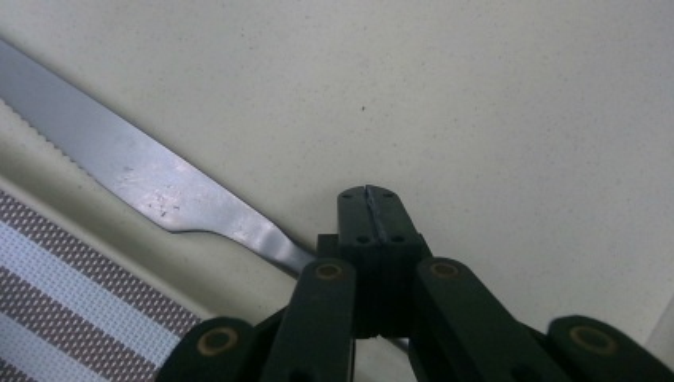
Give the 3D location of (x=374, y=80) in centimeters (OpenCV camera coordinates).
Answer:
(1.2, -3.7, 11.4)

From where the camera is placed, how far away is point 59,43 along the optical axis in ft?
0.352

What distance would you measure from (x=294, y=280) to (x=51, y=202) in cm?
7.9

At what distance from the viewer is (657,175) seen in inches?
4.77

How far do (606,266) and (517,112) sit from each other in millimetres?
62

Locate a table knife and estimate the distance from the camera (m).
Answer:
(120, 164), 0.108 m

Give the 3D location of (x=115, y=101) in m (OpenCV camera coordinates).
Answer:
(-0.070, -0.029, 0.108)

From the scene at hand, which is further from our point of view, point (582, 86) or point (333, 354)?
point (582, 86)

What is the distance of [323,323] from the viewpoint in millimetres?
56

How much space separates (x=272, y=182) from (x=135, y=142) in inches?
1.76

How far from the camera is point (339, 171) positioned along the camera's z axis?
0.113 metres

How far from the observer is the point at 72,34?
0.108 meters

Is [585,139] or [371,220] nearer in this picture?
[371,220]

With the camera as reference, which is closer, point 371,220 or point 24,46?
point 371,220

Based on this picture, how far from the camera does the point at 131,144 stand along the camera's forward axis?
108mm

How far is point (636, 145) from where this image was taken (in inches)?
4.76

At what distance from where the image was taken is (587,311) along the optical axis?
0.118 meters

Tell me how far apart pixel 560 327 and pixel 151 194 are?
11.1cm
